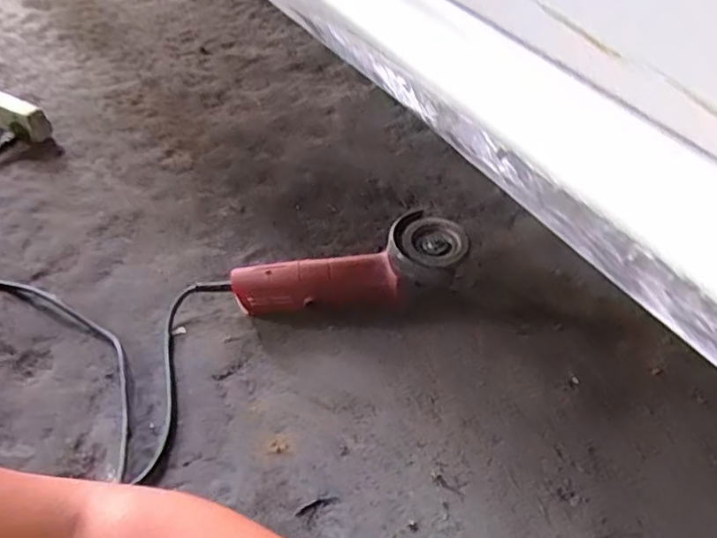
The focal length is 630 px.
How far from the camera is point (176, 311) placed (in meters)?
0.77

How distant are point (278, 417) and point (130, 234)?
36.2 centimetres

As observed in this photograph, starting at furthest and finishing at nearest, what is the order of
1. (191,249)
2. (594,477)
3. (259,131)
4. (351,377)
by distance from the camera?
(259,131) > (191,249) > (351,377) > (594,477)

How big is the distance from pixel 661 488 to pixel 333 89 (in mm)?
747

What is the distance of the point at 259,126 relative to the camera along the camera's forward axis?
1.00 m

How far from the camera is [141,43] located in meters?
1.20

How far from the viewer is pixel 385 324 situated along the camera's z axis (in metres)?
0.75

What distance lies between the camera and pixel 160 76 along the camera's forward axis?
3.696ft

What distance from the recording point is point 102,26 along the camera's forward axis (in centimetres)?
131.6

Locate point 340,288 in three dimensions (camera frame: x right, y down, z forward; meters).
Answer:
(-0.021, 0.022, 0.733)

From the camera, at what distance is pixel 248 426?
67.1 centimetres

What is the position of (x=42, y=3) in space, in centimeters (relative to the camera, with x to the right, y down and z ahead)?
(-74.3, -62.3, 147.3)

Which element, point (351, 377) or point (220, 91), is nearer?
point (351, 377)

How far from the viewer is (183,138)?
101.0 cm

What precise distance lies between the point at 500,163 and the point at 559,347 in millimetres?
515

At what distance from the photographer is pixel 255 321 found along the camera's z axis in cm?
75.6

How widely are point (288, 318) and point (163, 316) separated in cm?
16.0

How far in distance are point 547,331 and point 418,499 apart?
267 millimetres

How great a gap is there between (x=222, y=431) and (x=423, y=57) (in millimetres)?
694

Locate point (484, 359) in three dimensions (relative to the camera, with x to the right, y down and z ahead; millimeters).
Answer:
(147, 105, 728)

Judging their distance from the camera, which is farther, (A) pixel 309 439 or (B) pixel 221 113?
(B) pixel 221 113

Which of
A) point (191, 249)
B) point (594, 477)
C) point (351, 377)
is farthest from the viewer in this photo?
point (191, 249)

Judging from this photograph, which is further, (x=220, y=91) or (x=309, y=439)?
(x=220, y=91)
